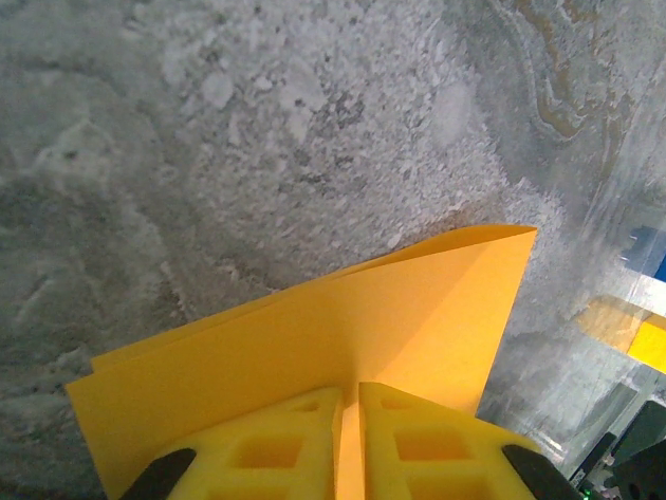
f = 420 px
Question: Give me the depth of the paper at (345, 334). Roughly is fine.
Answer: 81 millimeters

Question: Give me the depth of pixel (182, 39). Roughly is fine.
Answer: 46 millimeters

Question: Give me the depth of pixel (282, 436). Roughly is fine.
Answer: 70 millimeters

